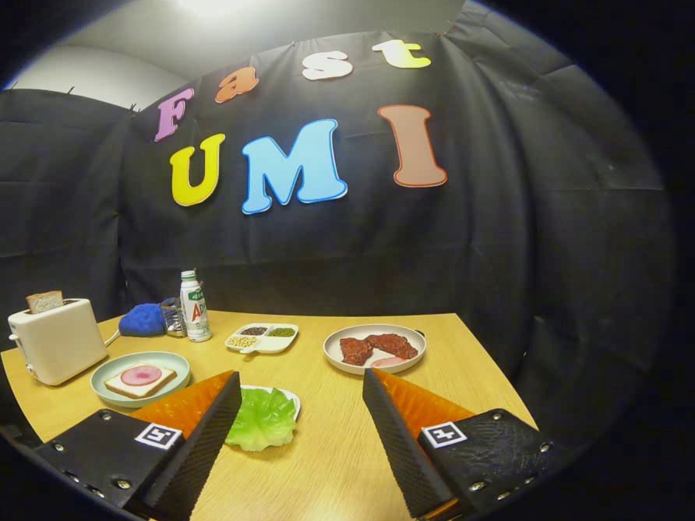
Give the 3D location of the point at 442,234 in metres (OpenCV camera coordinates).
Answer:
(0.234, -0.073, 0.597)

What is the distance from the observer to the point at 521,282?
0.548 m

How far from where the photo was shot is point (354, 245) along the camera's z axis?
2.053 ft

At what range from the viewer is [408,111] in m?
0.538

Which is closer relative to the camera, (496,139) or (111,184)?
(496,139)

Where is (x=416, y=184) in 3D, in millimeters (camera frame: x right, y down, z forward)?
(168, -205, 569)

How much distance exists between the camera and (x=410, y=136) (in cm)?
55.0

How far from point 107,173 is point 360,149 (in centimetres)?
106.6

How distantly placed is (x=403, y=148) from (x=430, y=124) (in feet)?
0.381

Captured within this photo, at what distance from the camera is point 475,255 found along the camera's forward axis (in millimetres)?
580

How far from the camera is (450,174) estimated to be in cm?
54.8

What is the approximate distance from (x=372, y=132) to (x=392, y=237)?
0.317m

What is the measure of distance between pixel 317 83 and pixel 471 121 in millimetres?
463

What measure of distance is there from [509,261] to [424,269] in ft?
0.768

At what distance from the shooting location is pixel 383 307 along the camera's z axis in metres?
0.624

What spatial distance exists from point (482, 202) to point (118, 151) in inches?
54.85

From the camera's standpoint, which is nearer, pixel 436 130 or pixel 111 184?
pixel 436 130

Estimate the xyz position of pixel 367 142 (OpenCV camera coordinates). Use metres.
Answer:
(0.062, -0.345, 0.587)

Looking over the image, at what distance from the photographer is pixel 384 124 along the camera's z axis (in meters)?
0.561

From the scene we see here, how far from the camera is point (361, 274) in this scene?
0.630m
